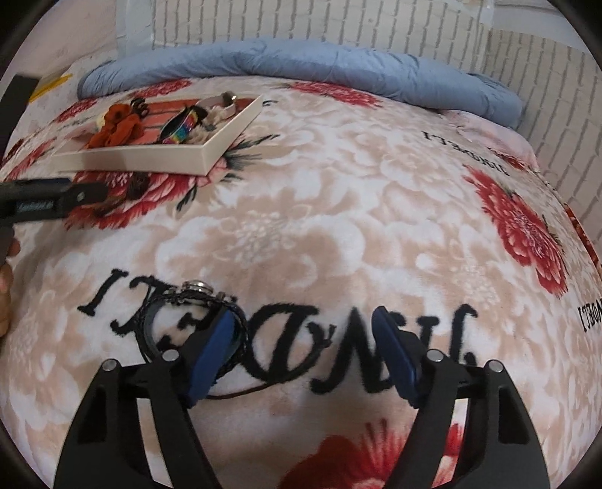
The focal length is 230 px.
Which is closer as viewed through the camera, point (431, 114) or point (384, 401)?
point (384, 401)

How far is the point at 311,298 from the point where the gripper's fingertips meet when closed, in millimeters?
11

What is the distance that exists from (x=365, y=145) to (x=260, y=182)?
6.48 inches

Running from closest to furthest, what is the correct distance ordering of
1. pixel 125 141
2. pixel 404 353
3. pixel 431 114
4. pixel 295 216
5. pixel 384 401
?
pixel 404 353
pixel 384 401
pixel 295 216
pixel 125 141
pixel 431 114

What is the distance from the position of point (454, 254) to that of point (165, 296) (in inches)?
9.10

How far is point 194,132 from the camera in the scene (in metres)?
0.246

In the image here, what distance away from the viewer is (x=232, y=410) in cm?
9.0

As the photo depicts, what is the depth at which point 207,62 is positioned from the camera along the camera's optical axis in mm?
565

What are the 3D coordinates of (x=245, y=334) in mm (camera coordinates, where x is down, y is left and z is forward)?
(47, 30, 116)

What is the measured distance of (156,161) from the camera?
0.659ft

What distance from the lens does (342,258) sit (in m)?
0.161

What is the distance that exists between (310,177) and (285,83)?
0.528m

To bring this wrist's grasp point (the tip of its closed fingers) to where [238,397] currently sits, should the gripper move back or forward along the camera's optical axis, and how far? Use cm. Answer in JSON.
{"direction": "back", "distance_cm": 3.3}

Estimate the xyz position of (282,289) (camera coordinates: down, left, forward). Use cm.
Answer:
(2.6, 1.2, 13.9)

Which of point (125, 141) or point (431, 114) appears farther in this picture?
point (431, 114)

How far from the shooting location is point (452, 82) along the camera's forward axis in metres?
0.497

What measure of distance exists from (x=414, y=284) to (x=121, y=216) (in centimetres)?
25.8

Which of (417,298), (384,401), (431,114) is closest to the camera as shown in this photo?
(384,401)

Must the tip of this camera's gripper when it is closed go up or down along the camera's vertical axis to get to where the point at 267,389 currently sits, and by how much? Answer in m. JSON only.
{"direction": "down", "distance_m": 0.036}

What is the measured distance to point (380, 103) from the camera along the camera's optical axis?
524 millimetres

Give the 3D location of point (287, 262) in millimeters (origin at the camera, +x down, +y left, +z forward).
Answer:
(10, 9, 153)

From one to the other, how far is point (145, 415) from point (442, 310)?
198 millimetres

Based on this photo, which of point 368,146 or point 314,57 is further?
point 314,57

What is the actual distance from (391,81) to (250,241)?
0.730m

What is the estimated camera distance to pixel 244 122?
28.3cm

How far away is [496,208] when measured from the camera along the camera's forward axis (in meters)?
0.255

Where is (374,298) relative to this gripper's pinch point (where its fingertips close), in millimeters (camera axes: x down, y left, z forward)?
(-3, -46, 13)
